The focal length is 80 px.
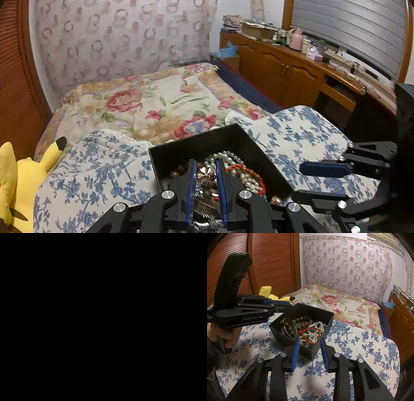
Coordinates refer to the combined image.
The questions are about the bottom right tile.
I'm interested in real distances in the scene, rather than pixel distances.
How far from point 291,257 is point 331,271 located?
1.092m

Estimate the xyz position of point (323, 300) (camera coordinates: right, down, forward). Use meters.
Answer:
(0.173, -0.257, 1.012)

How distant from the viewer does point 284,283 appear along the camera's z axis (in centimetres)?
107.6

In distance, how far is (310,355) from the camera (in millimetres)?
151

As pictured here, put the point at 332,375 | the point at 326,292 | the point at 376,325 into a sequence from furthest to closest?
the point at 326,292
the point at 376,325
the point at 332,375

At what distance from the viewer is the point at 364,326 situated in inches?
24.00

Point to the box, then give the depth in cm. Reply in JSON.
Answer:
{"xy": [323, 315], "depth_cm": 23.2}

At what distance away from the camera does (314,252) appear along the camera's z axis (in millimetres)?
1497

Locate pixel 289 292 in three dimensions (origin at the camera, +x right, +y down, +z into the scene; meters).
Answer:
(-0.343, -0.470, 1.246)

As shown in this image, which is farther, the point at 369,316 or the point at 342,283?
the point at 342,283

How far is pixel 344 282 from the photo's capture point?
166.2cm

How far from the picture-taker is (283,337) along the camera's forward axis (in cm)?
16.8

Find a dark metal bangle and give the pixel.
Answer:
[289, 328]

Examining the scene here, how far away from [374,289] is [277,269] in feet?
6.584

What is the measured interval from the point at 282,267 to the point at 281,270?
0.159 ft

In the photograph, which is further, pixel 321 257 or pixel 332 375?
pixel 321 257

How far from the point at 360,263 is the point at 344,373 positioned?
80.58 inches

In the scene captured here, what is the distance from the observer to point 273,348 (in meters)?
0.195

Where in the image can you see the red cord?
[310, 331]

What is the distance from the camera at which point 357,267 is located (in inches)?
50.12
